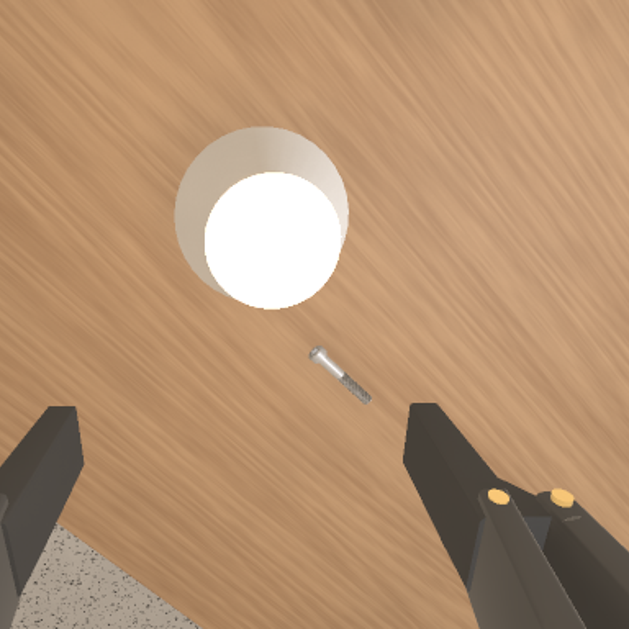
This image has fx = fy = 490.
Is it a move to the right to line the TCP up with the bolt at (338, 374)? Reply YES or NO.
YES.
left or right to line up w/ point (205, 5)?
Left.
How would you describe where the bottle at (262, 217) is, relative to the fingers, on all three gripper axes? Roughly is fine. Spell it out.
Right: zero centimetres, then up: eight centimetres, then back: three centimetres.
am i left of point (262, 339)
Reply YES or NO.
YES.
